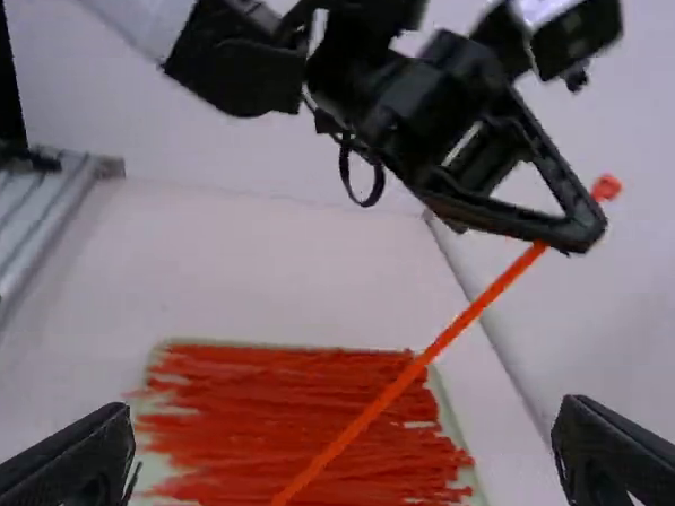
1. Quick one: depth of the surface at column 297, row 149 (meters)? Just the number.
0.862
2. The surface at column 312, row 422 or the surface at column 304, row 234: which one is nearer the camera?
surface at column 312, row 422
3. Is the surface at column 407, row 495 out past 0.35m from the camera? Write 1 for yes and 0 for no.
1
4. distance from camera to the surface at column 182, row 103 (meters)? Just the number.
0.781
